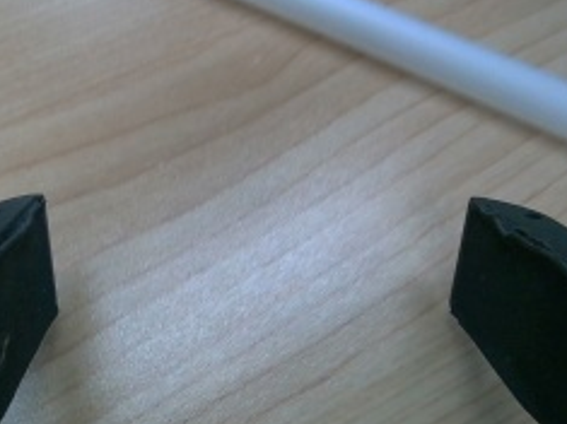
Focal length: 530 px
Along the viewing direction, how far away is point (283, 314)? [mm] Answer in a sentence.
In this image, the depth of point (283, 314) is roughly 107 millimetres.
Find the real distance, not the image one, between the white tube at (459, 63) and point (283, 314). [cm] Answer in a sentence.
The distance of the white tube at (459, 63) from point (283, 314) is about 7.9 centimetres.
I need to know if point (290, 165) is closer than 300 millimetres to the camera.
Yes
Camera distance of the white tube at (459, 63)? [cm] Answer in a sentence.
The white tube at (459, 63) is at a depth of 13.8 centimetres.
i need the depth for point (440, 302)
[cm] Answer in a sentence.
The range from the camera to point (440, 302) is 11.1 centimetres.
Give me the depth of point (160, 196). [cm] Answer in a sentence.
From where the picture was taken, point (160, 196) is about 11.6 centimetres away.
